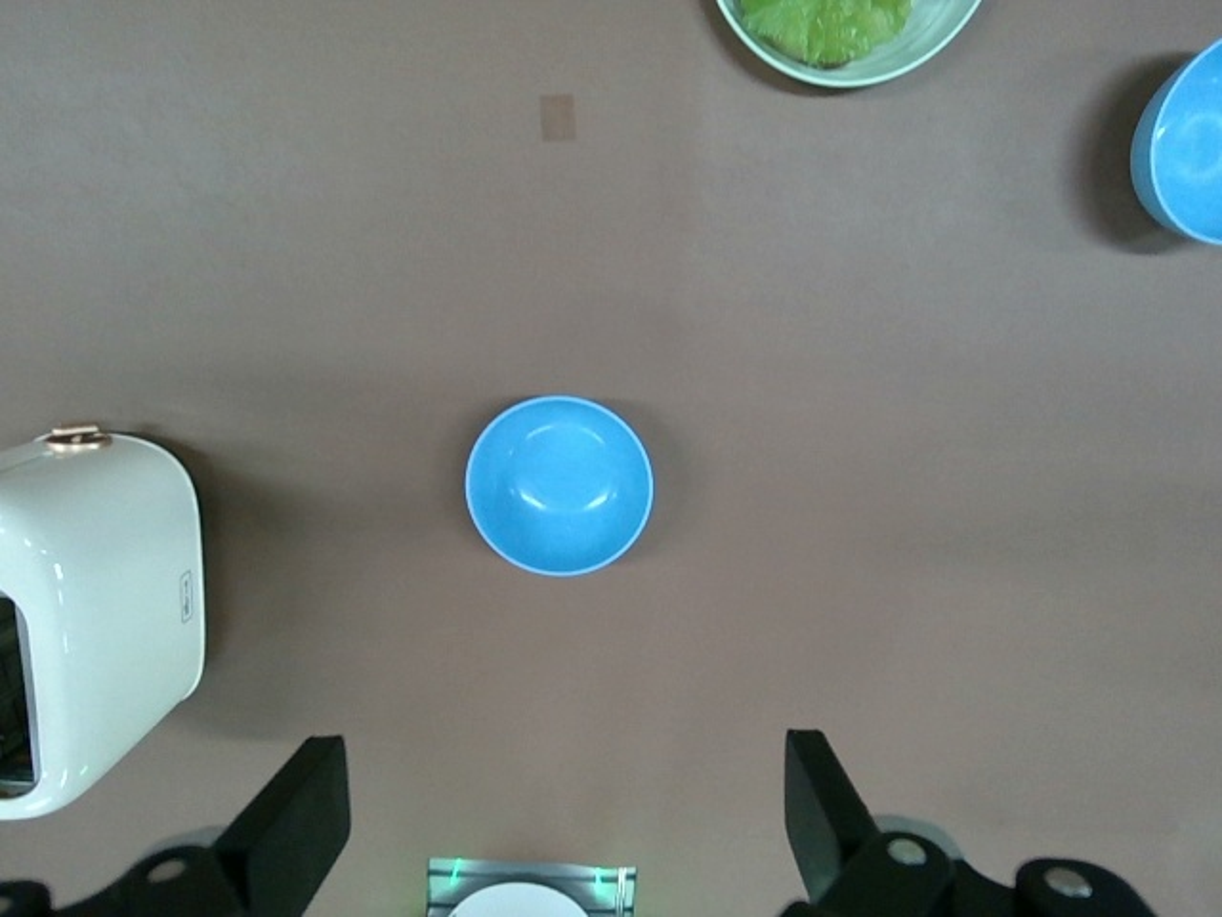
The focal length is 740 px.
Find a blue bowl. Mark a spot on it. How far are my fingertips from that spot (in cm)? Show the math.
Where the fingertips would meet: pixel (570, 746), depth: about 16.4 cm
Blue bowl: pixel (558, 469), depth: about 56.7 cm
Forward = object depth - fingertip depth = 56.7 - 16.4 = 40.3 cm
Right of the fingertips: about -3.4 cm
Down from the fingertips: about -6.1 cm
Distance = sqrt(forward^2 + right^2 + down^2) = sqrt(40.3^2 + (-3.4)^2 + (-6.1)^2) = 40.9 cm
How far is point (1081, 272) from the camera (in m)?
0.550
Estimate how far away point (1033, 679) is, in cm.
63.8
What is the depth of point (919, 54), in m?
0.495
